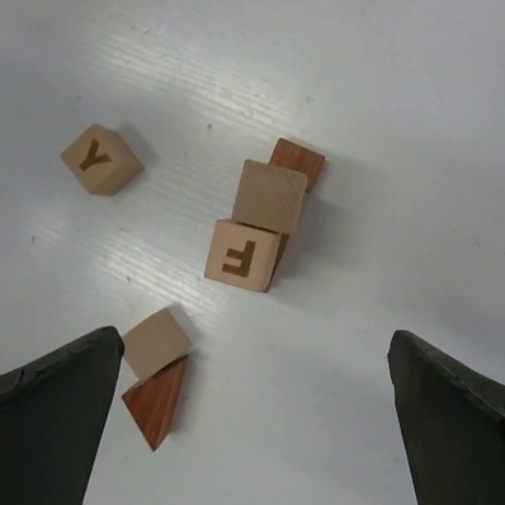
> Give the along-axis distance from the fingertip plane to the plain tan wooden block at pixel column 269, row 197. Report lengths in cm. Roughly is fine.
10 cm
